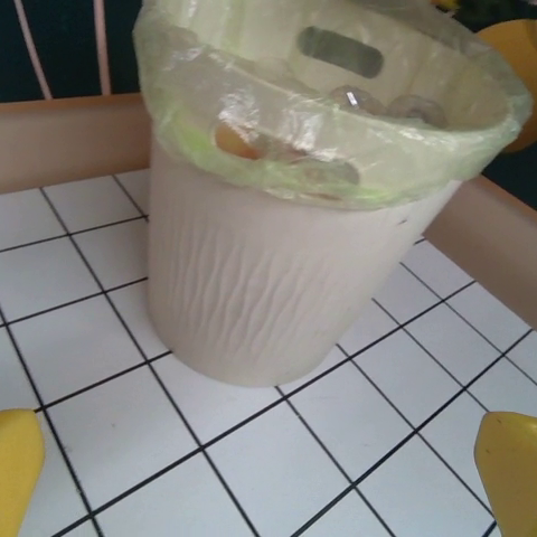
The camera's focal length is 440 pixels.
How would you describe where the bin near <320, 125> is, relative to the fingers, on all three gripper axes? 3.1 centimetres to the right, 3.9 centimetres up and 16.1 centimetres forward to get there.
